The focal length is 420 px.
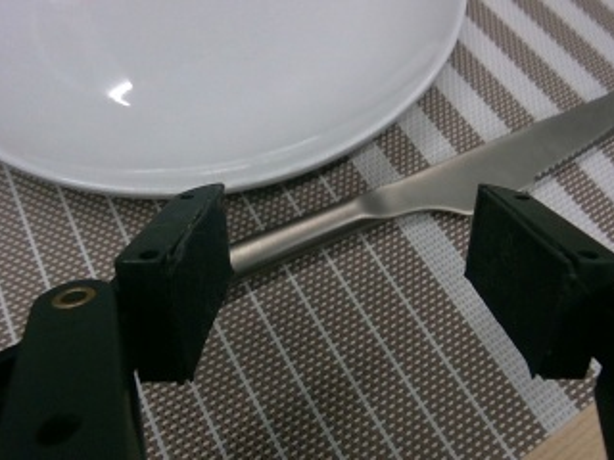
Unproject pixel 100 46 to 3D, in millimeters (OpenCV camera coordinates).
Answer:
(-86, -77, 177)

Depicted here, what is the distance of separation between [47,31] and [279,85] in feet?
0.336

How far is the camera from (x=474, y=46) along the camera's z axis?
17.7cm

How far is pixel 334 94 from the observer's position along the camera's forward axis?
16.2cm

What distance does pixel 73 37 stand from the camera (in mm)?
179

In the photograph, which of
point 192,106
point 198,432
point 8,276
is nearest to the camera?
point 198,432

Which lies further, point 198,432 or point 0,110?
point 0,110

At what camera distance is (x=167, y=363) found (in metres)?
0.078

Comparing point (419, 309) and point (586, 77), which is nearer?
point (419, 309)

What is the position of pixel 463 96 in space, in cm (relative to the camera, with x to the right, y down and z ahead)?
(6.4, -5.4, 16.6)

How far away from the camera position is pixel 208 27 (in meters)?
0.181

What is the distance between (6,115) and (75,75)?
0.033 m

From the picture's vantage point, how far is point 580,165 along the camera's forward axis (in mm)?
152

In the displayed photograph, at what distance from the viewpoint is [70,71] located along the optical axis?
0.562 feet

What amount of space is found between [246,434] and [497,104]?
5.95 inches

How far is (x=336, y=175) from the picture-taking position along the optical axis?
0.502 feet

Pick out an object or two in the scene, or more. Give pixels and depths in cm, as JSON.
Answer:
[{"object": "placemat", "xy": [380, 367], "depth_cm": 12.5}, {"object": "plate", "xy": [188, 87], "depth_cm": 16.8}, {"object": "knife", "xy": [457, 183], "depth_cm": 14.5}]

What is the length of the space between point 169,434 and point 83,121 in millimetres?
115
